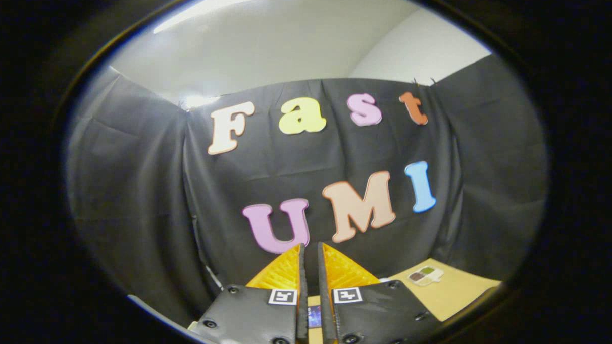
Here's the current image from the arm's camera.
(1) Compute the norm of the vector from the small flat card at (425, 276) to the surface at (286, 179). Round it.
Solution: 88 cm
(2) How far away does the surface at (218, 265) sit from the point where this was shot? Round it.
Solution: 65 cm
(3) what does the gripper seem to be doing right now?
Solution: The gripper doesn't seem to be handling anything; it's just pointed at a display of colorful letters on a dark curtain.
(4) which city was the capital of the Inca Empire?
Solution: Cusco was the capital of the Inca Empire.
(5) If you stretched a string from the surface at (269, 188) straight to the surface at (212, 237), how long would it be? Round it.
Solution: 44 cm
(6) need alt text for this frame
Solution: Fisheye view past a two-finger gripper toward colorful letters on a black cloth backdrop.
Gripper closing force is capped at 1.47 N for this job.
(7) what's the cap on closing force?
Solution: 1.47 N
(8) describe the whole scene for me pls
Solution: A round fisheye view shows black cloth hung as a backdrop, with two rows of colorful letters spelling "Fast UMI". At the bottom are two dark gripper fingers with orange-yellow parts and black-and-white square markers. A tan surface with a small patterned item on it is at the lower right.
